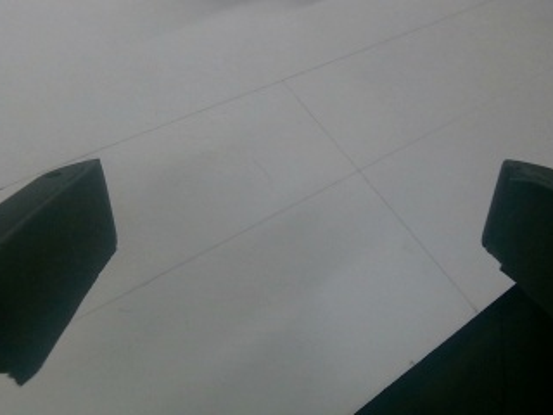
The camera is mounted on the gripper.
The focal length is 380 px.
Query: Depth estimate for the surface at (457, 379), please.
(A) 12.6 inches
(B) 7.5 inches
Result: B
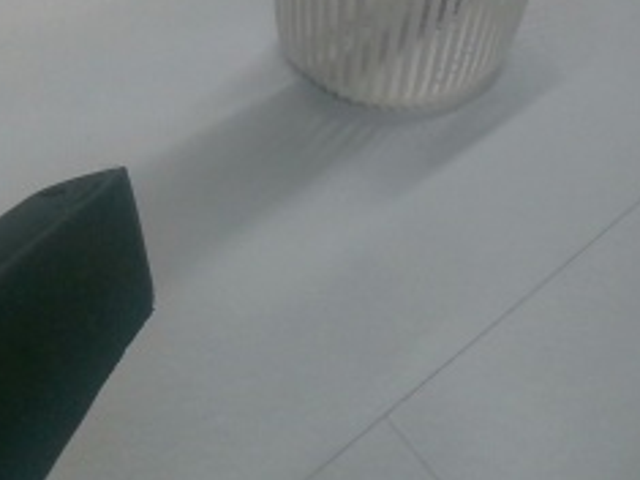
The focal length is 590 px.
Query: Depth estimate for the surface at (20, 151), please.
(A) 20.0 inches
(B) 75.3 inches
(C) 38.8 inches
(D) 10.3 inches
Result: D
